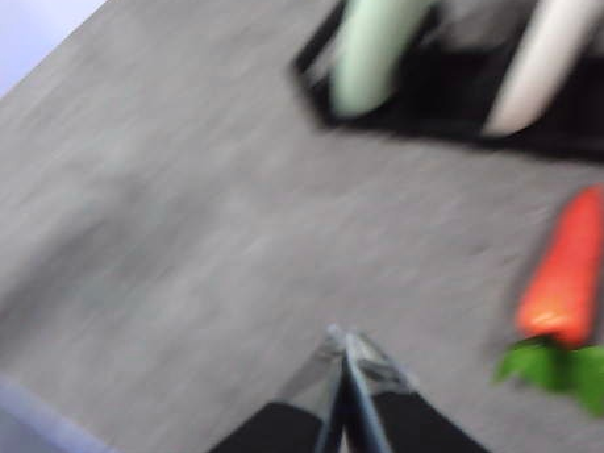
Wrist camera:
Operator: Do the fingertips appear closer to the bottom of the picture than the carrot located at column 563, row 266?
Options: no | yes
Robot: yes
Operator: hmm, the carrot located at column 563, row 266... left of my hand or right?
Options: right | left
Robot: right
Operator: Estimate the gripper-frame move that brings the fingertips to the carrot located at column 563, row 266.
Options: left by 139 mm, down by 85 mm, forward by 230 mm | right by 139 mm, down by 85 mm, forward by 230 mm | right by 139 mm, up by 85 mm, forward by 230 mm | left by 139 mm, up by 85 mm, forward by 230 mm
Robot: right by 139 mm, down by 85 mm, forward by 230 mm
